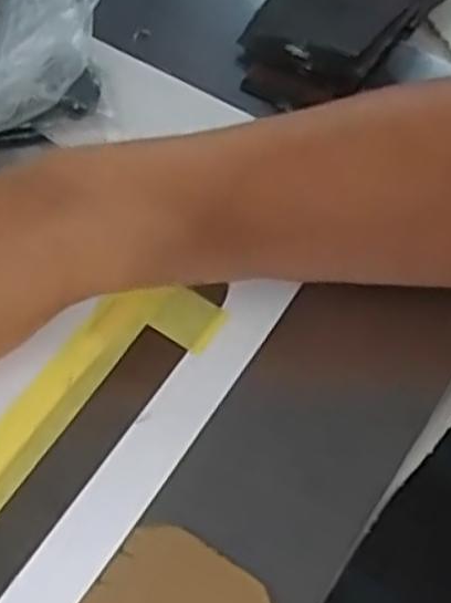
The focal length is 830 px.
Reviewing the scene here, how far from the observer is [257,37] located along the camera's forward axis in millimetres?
437

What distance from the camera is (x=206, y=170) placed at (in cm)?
29.4

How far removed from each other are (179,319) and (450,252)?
0.367 ft

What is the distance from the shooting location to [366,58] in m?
0.42

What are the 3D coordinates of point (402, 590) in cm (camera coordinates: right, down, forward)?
(6.5, 10.7, 31.2)

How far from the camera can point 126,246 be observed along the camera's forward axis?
29.6 centimetres

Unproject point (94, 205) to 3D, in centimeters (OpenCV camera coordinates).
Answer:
(-4.6, -3.3, 28.9)

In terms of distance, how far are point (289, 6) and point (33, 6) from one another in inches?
5.18

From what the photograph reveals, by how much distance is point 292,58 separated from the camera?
0.42 meters

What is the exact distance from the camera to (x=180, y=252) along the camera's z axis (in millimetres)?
302

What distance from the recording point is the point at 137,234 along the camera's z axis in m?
0.29

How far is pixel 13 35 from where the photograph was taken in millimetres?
385

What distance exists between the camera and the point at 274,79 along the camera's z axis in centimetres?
43.7

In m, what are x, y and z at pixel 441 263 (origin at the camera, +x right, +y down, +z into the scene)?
(0.083, -0.014, 0.332)
